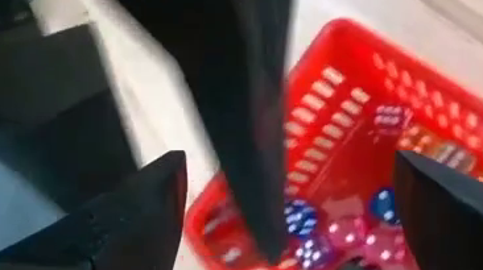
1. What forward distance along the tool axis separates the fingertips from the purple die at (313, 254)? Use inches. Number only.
2.4
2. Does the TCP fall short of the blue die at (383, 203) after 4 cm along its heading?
Yes
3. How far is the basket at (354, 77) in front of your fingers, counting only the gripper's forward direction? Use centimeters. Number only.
8.4
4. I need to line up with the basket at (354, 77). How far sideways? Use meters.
0.033 right
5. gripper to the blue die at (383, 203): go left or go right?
right
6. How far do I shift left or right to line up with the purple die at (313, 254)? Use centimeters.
1.6 right
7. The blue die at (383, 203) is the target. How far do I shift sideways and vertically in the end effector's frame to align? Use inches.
1.7 right, then 2.1 down
